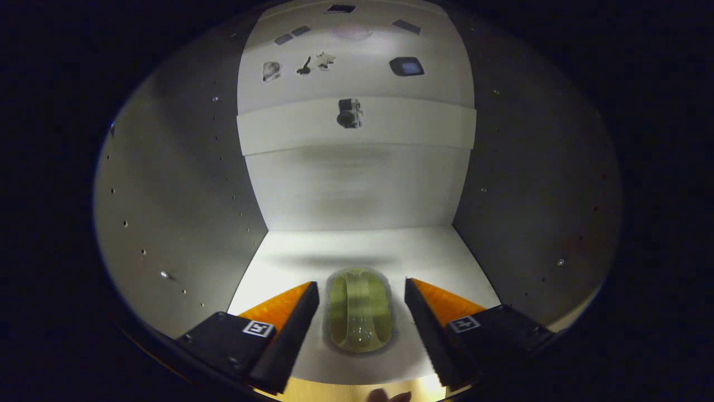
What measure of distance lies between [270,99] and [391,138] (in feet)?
0.571

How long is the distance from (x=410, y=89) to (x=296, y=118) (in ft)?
0.503

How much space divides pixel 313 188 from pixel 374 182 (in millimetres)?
90

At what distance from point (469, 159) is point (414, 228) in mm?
163

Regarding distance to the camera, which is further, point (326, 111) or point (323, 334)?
point (326, 111)

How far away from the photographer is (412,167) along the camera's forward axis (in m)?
0.246

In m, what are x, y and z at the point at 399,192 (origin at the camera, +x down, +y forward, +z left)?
(-0.026, 0.269, -0.057)

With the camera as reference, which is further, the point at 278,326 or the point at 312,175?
the point at 312,175

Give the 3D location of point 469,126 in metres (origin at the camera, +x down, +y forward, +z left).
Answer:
(-0.134, 0.203, -0.155)

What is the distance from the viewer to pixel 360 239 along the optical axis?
11.40 inches

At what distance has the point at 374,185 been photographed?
10.28 inches

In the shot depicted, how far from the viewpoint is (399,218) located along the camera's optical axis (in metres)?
0.300

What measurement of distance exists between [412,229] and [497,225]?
150 millimetres

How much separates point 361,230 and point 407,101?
240mm

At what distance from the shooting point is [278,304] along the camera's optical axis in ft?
0.321

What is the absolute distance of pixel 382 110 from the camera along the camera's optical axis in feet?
0.649

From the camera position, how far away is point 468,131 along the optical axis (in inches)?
8.22

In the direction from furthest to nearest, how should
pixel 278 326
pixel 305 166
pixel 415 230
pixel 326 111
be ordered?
pixel 415 230 → pixel 305 166 → pixel 326 111 → pixel 278 326

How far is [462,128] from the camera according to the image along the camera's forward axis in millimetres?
207

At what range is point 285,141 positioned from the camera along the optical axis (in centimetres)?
21.5

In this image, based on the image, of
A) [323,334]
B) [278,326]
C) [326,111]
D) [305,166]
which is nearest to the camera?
[278,326]

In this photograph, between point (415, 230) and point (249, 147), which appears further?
point (415, 230)

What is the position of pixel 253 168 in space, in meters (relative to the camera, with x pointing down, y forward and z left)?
(-0.067, 0.234, 0.161)
